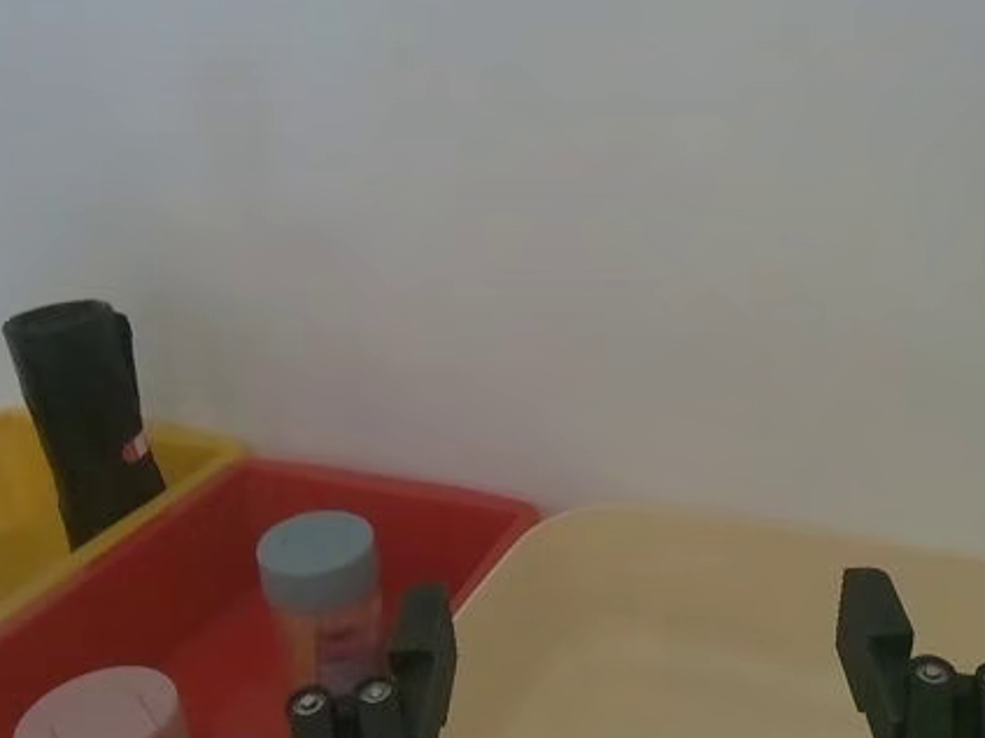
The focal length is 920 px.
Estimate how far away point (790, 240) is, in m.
0.373
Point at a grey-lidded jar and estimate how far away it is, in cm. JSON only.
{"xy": [317, 559], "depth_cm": 38.4}
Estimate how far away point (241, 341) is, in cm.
49.5
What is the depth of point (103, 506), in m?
0.448
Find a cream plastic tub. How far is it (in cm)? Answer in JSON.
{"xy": [648, 648], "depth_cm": 44.7}
